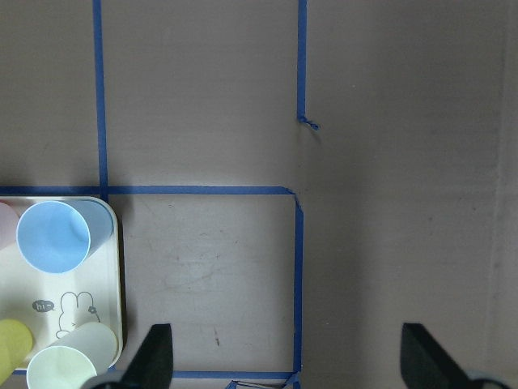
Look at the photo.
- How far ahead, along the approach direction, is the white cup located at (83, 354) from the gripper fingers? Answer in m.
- About 0.223 m, forward only.
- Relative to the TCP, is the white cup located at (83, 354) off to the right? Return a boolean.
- False
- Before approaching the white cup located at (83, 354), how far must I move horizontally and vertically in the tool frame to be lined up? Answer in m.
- Shift 0.203 m to the left and 0.137 m down.
